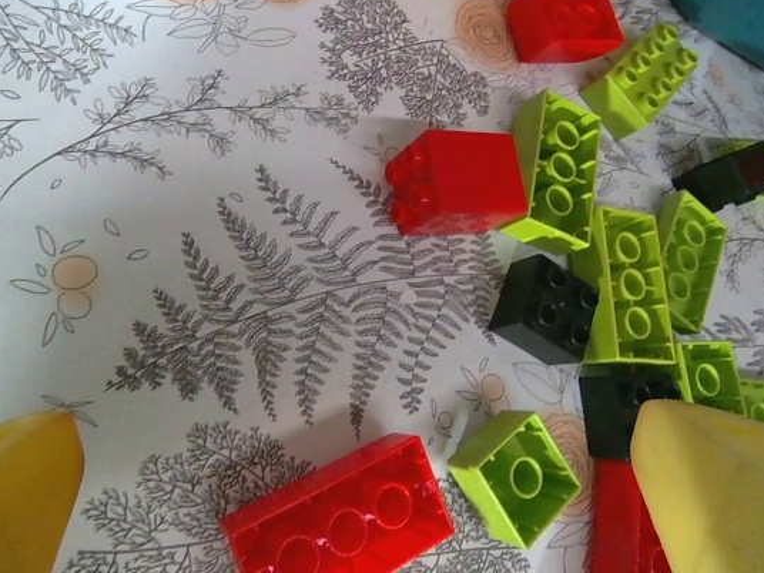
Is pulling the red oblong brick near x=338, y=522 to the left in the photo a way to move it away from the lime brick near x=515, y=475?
Yes
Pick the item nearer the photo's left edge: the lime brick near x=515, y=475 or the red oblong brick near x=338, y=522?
The red oblong brick
